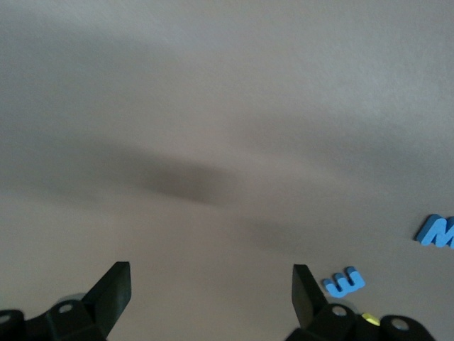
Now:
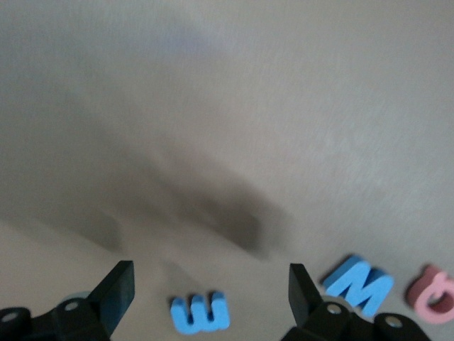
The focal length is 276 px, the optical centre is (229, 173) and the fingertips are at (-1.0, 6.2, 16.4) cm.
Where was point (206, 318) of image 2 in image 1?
[349, 284]
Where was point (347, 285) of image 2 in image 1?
[434, 235]
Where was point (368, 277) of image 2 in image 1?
[447, 225]
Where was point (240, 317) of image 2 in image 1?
[368, 277]
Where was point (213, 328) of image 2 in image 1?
[355, 289]
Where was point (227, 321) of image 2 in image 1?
[362, 282]
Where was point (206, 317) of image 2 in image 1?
[349, 283]
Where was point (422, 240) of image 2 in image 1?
out of view
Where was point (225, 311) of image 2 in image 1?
[359, 276]
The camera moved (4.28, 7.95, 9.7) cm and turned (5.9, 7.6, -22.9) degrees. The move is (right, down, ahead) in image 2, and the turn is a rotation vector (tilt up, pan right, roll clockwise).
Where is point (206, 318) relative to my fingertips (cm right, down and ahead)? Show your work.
Match in image 1: (349, 284)
Lens distortion: small
Corrected for the turn = (349, 284) rotated by (-5.9, -7.6, 22.9) degrees = (256, 345)
Parallax in x = 256 - 206 = 50 px
Pixels from centre = 256 - 229 = 27 px
Depth = (focal length * move right - pixels from centre * move ahead) / parallax = (276 * 4.28 - 27 * 9.7) / 50 = (1181.28 - 261.9) / 50 = 919.38 / 50 = 18.4 cm
Right of the camera = (x - centre x) * depth / focal length = (206 - 229) * 18.4 / 276 = -1.5 cm
Down from the camera = (y - centre y) * depth / focal length = (318 - 173) * 18.4 / 276 = 9.7 cm
Offset = (right, down, depth) - fingertips = (-1.5, 9.7, 18.4) - (-1.0, 6.2, 16.4) = (-0.5, 3.5, 2.0) cm
Between the fingers? no
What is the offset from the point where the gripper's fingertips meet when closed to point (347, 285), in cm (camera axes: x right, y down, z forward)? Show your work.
Match in image 1: (434, 235)
Lens distortion: small
Corrected for the turn = (434, 235) rotated by (-5.9, -7.6, 22.9) degrees = (347, 325)
Parallax in y = 325 - 285 = 40 px
Pixels from centre = 325 - 173 = 152 px
Depth = (focal length * move down - pixels from centre * move ahead) / parallax = (276 * 7.95 - 152 * 9.7) / 40 = (2194.2 - 1474.4) / 40 = 719.8 / 40 = 18.0 cm
Right of the camera = (x - centre x) * depth / focal length = (347 - 229) * 18.0 / 276 = 7.7 cm
Down from the camera = (y - centre y) * depth / focal length = (285 - 173) * 18.0 / 276 = 7.3 cm
Offset = (right, down, depth) - fingertips = (7.7, 7.3, 18.0) - (-1.0, 6.2, 16.4) = (8.7, 1.1, 1.6) cm
Between the fingers? no
